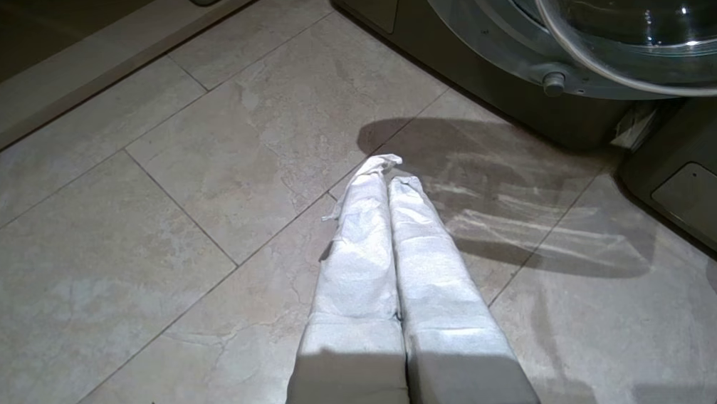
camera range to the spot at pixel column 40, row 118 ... 86 cm
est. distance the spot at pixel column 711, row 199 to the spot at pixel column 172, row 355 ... 88 cm
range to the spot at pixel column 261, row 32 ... 105 cm
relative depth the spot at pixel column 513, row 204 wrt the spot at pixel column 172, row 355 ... 18 cm
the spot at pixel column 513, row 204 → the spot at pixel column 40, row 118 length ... 89 cm
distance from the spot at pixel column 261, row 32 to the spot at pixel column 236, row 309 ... 64 cm
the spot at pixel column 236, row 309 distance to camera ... 73 cm
